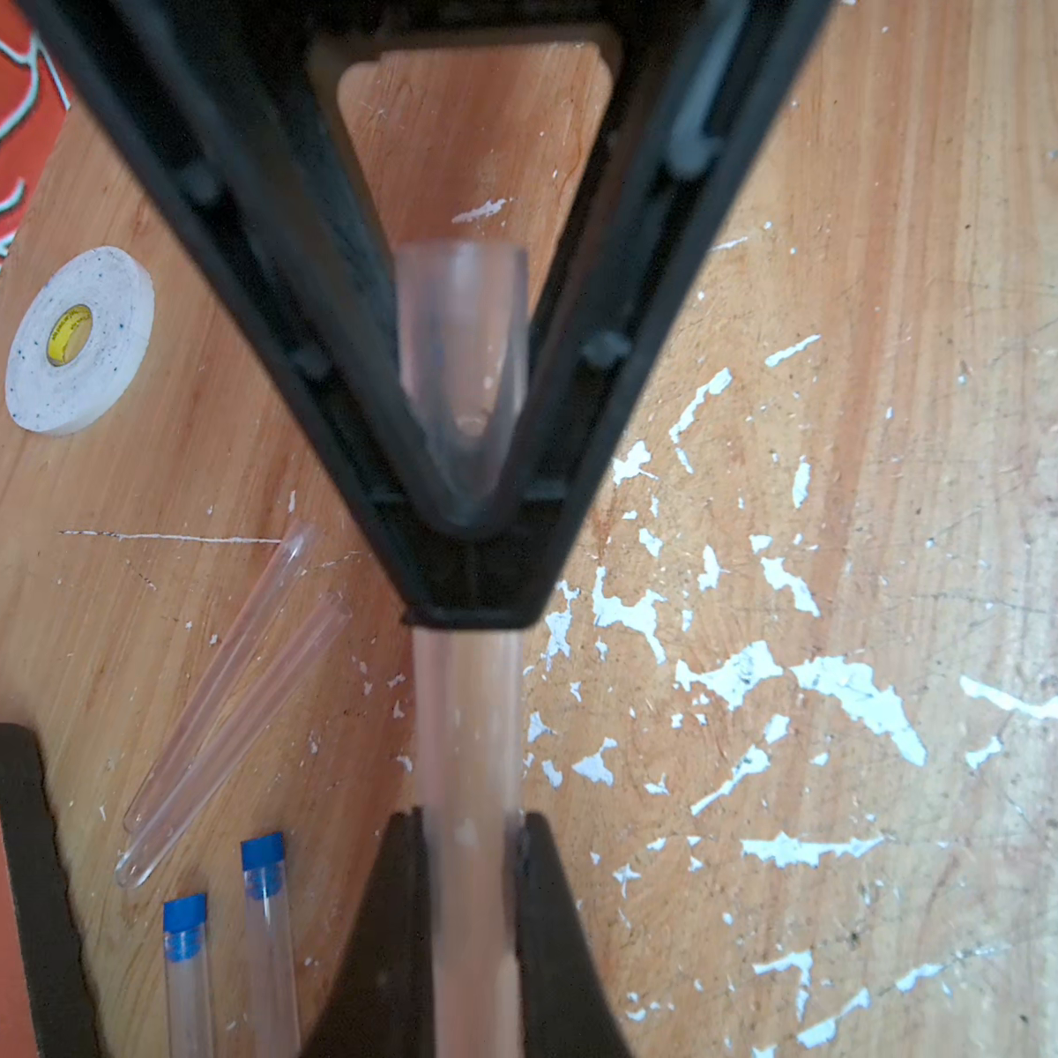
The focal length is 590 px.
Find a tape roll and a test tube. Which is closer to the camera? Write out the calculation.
Tape roll: pixel (64, 380), depth ≈ 37.0 cm
Test tube: pixel (264, 850), depth ≈ 23.1 cm
Comparison: 23.1 < 37.0
Closer: test tube
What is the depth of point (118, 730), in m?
0.292
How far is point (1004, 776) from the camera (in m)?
0.162
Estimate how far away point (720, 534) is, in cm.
20.7
